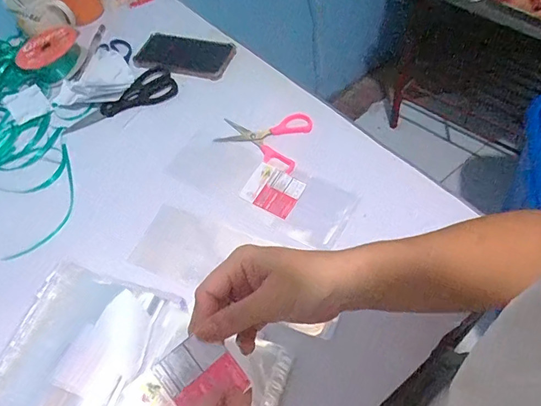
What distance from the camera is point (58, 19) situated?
78.2 cm

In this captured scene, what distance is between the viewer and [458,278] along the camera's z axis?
334 millimetres

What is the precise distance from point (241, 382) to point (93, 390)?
0.200m

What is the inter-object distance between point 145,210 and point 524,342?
1.530 feet

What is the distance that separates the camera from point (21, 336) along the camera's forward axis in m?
0.479

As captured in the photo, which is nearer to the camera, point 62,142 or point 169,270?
point 169,270

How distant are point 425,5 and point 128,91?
83.1 centimetres

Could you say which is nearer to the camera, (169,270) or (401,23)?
(169,270)

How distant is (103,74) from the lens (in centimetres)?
72.5

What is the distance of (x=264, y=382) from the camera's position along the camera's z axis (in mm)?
419

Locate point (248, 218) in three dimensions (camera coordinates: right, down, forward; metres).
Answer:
(-0.028, 0.020, 0.542)

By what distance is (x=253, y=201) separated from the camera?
552 millimetres

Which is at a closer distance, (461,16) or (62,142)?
(62,142)

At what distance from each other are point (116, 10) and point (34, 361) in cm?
67.5

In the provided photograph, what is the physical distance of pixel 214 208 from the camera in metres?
0.559

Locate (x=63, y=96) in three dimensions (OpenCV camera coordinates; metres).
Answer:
(-0.346, -0.178, 0.705)

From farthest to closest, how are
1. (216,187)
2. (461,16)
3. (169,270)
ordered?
(461,16)
(216,187)
(169,270)

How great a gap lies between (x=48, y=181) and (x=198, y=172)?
23.0 centimetres

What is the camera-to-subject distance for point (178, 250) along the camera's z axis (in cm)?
53.6

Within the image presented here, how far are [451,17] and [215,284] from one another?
104.2 cm

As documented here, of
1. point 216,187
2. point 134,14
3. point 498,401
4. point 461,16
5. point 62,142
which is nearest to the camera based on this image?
point 498,401

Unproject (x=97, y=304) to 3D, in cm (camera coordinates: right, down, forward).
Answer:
(-19.0, 11.2, 46.7)

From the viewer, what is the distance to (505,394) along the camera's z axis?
0.246 meters
